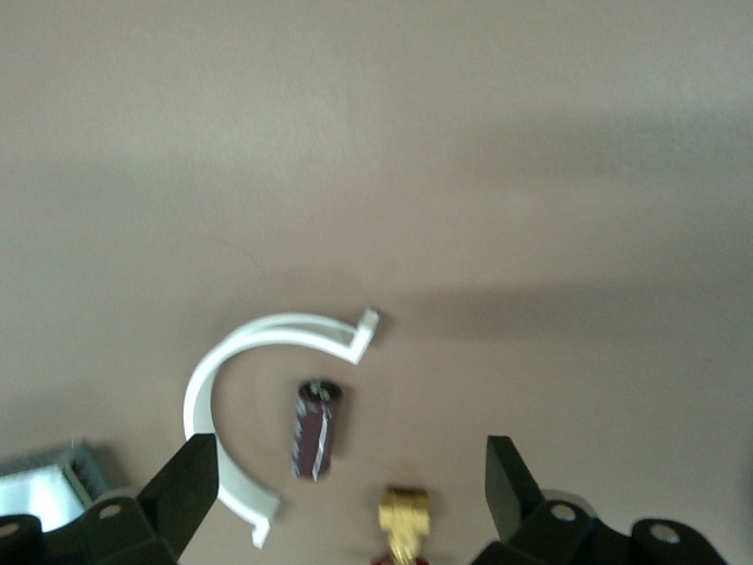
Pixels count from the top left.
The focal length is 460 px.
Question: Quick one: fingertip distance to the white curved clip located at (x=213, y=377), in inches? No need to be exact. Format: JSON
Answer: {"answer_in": 7}

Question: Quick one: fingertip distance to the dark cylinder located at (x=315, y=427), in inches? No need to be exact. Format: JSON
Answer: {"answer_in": 5}

